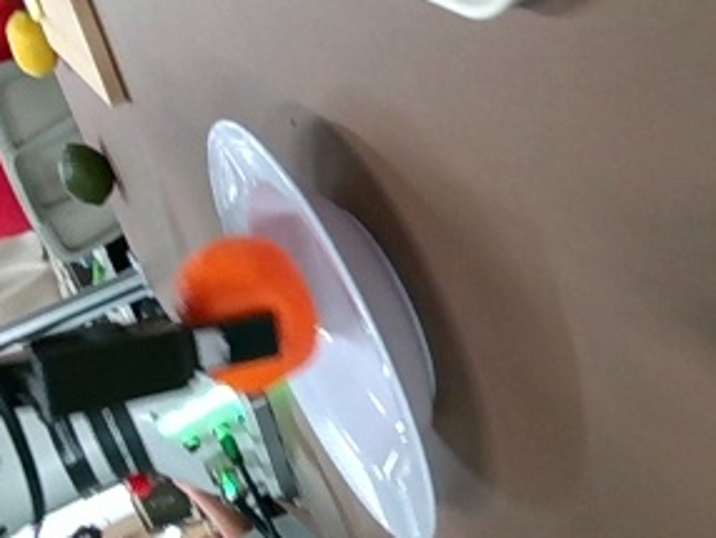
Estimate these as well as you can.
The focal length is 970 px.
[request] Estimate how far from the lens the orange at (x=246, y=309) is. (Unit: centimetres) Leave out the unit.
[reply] 46.3
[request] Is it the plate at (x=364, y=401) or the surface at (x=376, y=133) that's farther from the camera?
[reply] plate at (x=364, y=401)
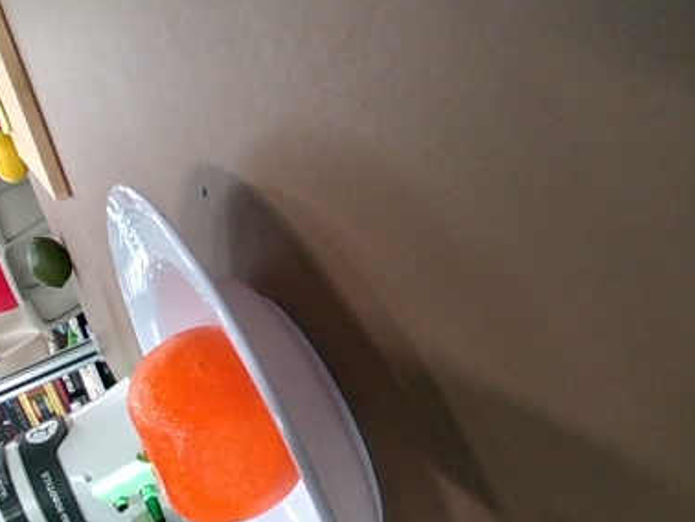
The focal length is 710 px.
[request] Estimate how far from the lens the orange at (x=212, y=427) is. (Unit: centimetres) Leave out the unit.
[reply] 22.8
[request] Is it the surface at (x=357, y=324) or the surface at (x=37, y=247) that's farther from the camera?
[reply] surface at (x=37, y=247)
